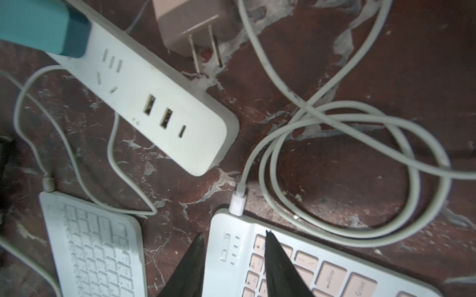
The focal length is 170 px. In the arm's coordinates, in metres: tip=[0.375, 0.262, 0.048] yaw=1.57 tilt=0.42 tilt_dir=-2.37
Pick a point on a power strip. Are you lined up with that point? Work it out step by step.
Power strip: pixel (172, 111)
Going straight down, the gripper lands at: (248, 210)
Offset right in the picture ≈ -0.041 m
Offset up in the picture ≈ 0.067 m
Picture right, in the arm's axes = (cos(yaw), sin(yaw)) = (cos(1.57), sin(1.57)) = (0.001, 1.000)
Picture up, in the arm's axes = (-sin(yaw), cos(yaw)) = (-1.000, 0.001)
Move = offset right · picture right + offset up · picture up = -0.041 · (0.001, 1.000) + 0.067 · (-1.000, 0.001) = (-0.067, -0.041) m
Target = tip + move = (0.375, 0.262) + (-0.067, -0.041) = (0.308, 0.221) m
Length of the move = √((-0.067)² + (-0.041)²) = 0.079 m
Lined up (within 0.02 m)? 0.079 ≥ 0.02, so no
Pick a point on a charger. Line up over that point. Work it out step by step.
Charger: pixel (195, 23)
Going straight down, the gripper lands at: (248, 210)
Offset right in the picture ≈ -0.022 m
Offset up in the picture ≈ 0.109 m
Picture right, in the arm's axes = (cos(yaw), sin(yaw)) = (cos(1.57), sin(1.57)) = (0.001, 1.000)
Picture up, in the arm's axes = (-sin(yaw), cos(yaw)) = (-1.000, 0.001)
Move = offset right · picture right + offset up · picture up = -0.022 · (0.001, 1.000) + 0.109 · (-1.000, 0.001) = (-0.109, -0.022) m
Target = tip + move = (0.375, 0.262) + (-0.109, -0.022) = (0.266, 0.240) m
Length of the move = √((-0.109)² + (-0.022)²) = 0.111 m
Lined up before moving (within 0.02 m)? 0.111 ≥ 0.02, so no
